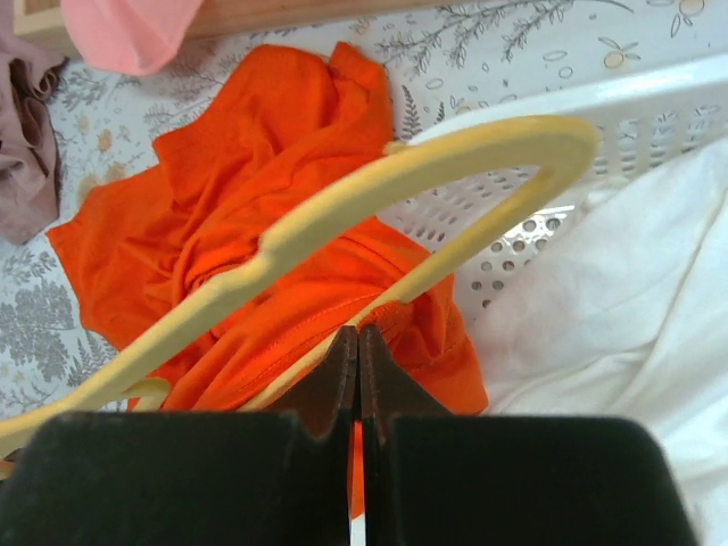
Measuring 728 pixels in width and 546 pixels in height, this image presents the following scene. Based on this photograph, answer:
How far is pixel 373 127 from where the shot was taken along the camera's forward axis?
258mm

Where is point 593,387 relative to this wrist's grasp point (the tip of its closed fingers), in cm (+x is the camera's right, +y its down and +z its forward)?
(10.0, 2.8, 4.1)

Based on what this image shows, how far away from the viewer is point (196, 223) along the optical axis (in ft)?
1.09

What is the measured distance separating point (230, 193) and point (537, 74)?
21.4 cm

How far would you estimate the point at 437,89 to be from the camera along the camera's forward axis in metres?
0.27

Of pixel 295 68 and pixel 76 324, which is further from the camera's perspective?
pixel 76 324

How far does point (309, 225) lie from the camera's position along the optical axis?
91 millimetres

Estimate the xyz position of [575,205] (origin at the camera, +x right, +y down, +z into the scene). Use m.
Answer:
(0.107, -0.037, 0.226)

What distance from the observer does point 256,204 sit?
277 mm

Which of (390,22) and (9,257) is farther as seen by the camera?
(9,257)

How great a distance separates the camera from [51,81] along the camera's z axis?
435 mm

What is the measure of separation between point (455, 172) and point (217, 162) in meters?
0.28

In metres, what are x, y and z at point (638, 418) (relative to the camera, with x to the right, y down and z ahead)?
(0.108, 0.055, 0.174)

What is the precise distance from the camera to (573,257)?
7.56 inches

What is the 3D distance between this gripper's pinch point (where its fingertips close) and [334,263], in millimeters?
56

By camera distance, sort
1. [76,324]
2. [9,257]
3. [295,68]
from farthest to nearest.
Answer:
1. [9,257]
2. [76,324]
3. [295,68]

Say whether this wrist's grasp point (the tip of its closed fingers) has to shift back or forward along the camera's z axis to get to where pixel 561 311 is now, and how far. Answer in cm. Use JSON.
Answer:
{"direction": "forward", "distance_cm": 4.8}

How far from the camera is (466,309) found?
261mm

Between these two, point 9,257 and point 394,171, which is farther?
point 9,257

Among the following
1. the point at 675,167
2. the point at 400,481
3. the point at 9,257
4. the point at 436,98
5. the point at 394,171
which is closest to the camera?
the point at 400,481

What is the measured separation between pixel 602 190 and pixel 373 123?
12.7cm

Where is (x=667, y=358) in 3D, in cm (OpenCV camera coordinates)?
(12.2, 3.3, 17.8)

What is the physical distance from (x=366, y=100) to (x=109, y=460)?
253 millimetres

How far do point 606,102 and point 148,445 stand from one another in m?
0.18

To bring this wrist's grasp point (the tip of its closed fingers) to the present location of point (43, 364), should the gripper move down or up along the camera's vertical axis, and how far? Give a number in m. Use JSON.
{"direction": "down", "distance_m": 0.072}

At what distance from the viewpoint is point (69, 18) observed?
0.33 meters

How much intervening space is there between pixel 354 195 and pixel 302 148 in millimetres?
193
